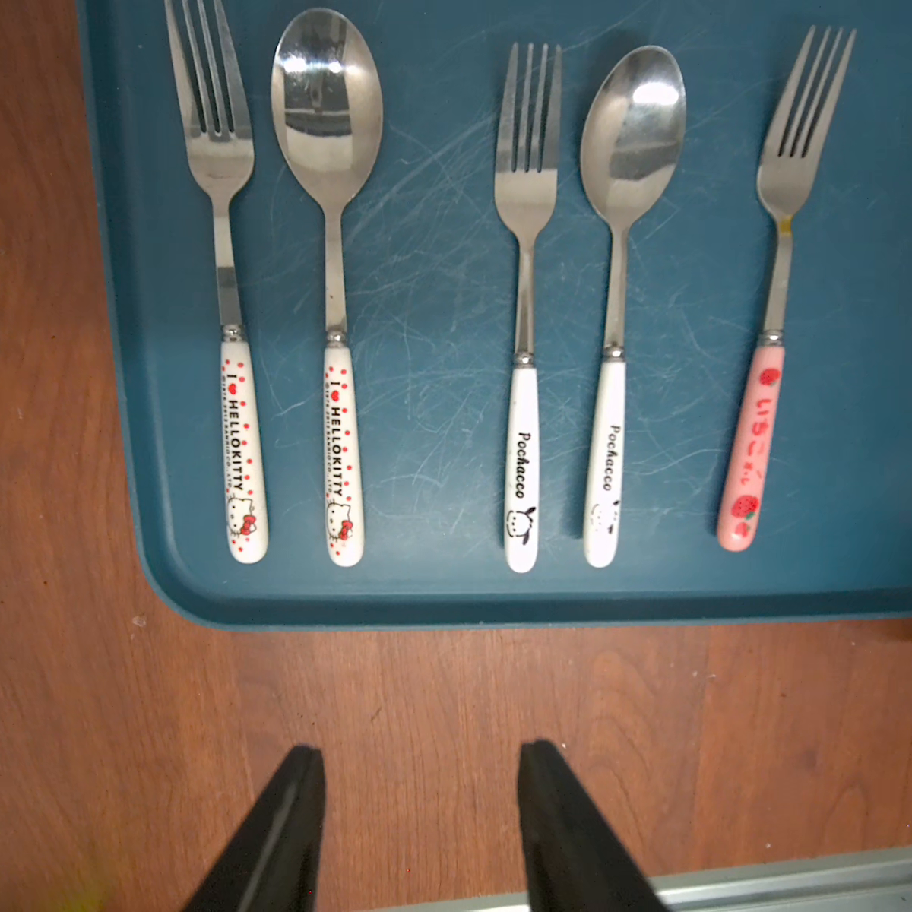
Looking through the gripper camera, what's the vertical distance between the gripper's aim line and the spoon at (x=323, y=77)?
Options: down by 12 cm | up by 12 cm
Answer: up by 12 cm
teleop check: sideways distance from claw to the spoon at (x=323, y=77)?
Options: right by 3 cm | left by 3 cm
Answer: left by 3 cm
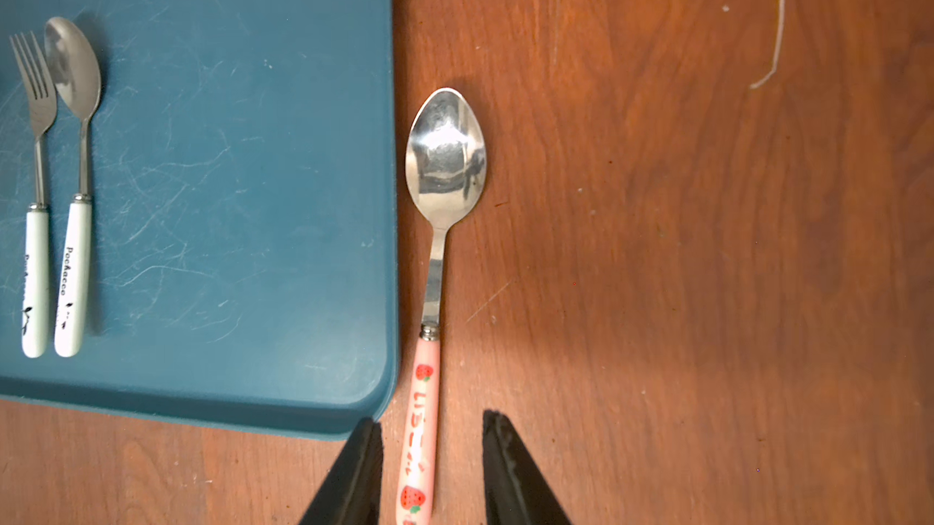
Looking through the gripper camera, what's the vertical distance between the gripper's aim line and the fork at (x=32, y=65)?
Options: down by 7 cm | up by 7 cm
Answer: up by 7 cm
teleop check: sideways distance from claw to the fork at (x=32, y=65)?
Options: left by 25 cm | right by 25 cm
Answer: left by 25 cm
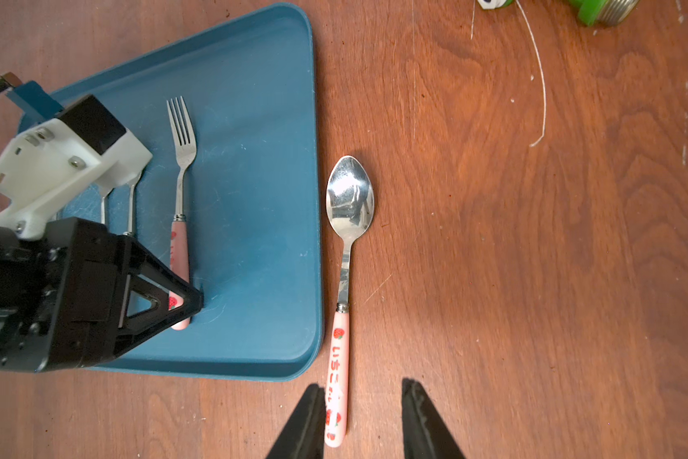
Looking through the gripper camera, what's the vertical distance between the gripper's aim line and the fork at (x=183, y=132)?
Options: up by 6 cm | down by 6 cm
Answer: up by 6 cm
teleop check: sideways distance from claw to the fork at (x=183, y=132)?
Options: right by 16 cm | left by 16 cm
Answer: left by 16 cm
